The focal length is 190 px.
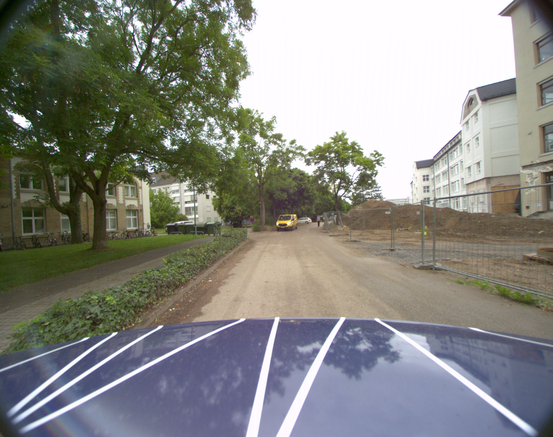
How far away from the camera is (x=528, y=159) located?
1820 centimetres

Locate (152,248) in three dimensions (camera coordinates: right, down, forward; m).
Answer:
(-6.77, 1.53, 10.52)

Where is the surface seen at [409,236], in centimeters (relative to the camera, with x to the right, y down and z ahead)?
(929, 109, 1363)

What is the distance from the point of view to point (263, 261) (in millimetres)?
7882

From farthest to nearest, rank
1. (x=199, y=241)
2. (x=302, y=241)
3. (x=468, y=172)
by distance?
(x=468, y=172), (x=199, y=241), (x=302, y=241)

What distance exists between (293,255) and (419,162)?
264 feet

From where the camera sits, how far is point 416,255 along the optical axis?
804 centimetres

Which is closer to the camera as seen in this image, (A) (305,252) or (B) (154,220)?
(A) (305,252)

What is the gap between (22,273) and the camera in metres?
6.39

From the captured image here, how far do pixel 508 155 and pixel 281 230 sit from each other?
33.3 meters

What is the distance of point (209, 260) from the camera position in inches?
233

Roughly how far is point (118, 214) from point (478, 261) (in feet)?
92.0

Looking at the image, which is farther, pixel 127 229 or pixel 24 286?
pixel 127 229

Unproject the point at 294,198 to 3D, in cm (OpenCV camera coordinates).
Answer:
(293, -376, 3288)

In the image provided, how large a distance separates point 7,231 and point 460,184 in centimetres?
7011

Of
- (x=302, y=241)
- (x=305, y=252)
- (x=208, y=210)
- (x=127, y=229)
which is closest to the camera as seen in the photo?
(x=305, y=252)

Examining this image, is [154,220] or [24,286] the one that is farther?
[154,220]

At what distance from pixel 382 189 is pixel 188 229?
76752mm

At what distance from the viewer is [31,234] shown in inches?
618

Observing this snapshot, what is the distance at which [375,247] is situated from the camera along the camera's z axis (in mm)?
10507

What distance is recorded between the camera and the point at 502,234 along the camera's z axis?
11342 millimetres

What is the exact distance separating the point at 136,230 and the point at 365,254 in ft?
77.6

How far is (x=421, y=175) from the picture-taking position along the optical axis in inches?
2669
